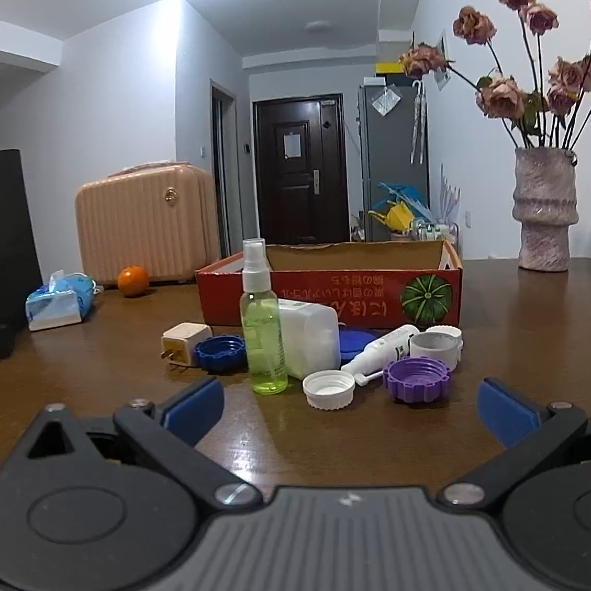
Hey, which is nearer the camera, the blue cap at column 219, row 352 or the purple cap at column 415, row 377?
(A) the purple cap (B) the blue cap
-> (A)
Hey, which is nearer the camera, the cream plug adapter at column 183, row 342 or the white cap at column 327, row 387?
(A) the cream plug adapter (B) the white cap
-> (B)
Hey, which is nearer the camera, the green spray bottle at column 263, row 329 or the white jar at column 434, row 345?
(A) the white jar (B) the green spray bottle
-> (B)
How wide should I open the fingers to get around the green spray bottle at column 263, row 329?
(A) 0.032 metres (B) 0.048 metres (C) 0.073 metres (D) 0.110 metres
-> (A)
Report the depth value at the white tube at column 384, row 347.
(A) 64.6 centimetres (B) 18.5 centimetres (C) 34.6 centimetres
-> (C)
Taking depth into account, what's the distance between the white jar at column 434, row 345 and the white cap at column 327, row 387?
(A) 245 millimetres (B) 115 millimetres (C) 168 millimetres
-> (B)
